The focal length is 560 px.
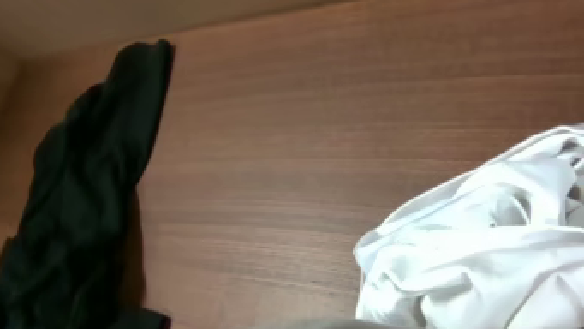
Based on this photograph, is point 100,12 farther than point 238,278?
Yes

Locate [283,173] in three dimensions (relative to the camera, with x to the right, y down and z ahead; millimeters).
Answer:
(-7, 9, 493)

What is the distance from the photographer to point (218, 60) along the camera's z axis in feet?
2.06

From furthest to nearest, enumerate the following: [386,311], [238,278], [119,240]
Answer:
[119,240]
[238,278]
[386,311]

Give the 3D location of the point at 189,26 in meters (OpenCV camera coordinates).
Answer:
(-0.123, -0.164, 0.688)

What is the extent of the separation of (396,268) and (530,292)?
8.2 cm

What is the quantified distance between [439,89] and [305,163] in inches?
4.98

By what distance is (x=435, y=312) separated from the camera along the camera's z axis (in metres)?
0.30

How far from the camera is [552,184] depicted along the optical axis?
0.29 meters

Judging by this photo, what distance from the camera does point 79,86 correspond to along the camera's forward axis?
795mm

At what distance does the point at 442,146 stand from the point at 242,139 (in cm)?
20.9

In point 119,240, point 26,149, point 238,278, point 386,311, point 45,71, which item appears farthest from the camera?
point 45,71

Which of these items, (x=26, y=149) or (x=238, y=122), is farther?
(x=26, y=149)

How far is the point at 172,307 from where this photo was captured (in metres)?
0.50

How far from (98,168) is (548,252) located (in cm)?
50.2

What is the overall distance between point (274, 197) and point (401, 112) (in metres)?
0.13

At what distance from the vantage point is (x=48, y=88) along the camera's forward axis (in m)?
0.85

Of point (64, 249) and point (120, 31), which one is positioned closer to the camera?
point (64, 249)

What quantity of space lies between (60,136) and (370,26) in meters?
0.41

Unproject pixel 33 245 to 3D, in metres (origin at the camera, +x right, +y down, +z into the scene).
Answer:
(-0.269, 0.086, 0.578)

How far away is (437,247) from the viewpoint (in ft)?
1.05

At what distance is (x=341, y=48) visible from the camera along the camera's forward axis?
522 millimetres

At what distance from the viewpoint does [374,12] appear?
1.698 ft
